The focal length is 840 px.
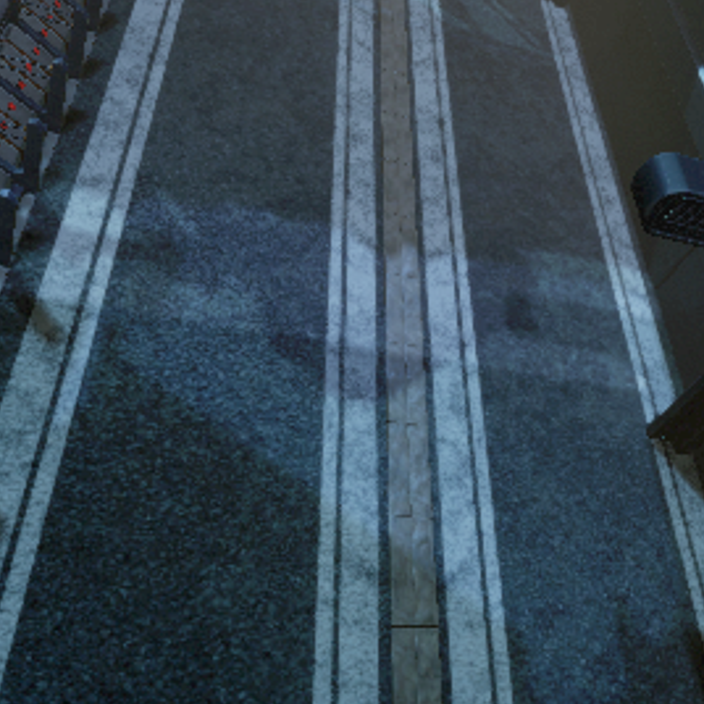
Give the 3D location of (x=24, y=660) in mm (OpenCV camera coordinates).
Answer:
(-2820, 2659, 8991)

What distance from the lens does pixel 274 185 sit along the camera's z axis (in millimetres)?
13094

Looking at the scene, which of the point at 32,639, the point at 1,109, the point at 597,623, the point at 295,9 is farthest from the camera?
the point at 295,9

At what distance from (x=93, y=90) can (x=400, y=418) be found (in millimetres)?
6766

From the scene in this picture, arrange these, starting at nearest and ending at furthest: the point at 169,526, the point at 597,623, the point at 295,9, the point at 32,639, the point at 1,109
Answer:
the point at 32,639, the point at 169,526, the point at 597,623, the point at 1,109, the point at 295,9

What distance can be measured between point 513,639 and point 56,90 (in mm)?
9067

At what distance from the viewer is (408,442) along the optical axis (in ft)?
37.1

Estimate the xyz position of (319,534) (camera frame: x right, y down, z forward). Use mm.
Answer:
(-267, 1975, 10357)

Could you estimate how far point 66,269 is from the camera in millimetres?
11294

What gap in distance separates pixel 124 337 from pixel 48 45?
15.6 ft

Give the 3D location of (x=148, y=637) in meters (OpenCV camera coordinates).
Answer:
(-1.84, 2.64, 9.35)

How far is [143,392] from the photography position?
10.7m

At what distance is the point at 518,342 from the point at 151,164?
6.01 m

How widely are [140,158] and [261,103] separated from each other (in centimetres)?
244

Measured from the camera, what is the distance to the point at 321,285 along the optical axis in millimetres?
12313

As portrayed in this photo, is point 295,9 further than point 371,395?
Yes

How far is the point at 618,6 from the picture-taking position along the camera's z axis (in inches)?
668

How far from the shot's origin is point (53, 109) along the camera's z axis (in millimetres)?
11988

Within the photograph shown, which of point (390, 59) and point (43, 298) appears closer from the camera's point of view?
point (43, 298)

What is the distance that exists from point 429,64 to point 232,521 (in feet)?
32.8

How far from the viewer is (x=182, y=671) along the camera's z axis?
30.4ft

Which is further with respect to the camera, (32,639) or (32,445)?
(32,445)

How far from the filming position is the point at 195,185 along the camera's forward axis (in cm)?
1263
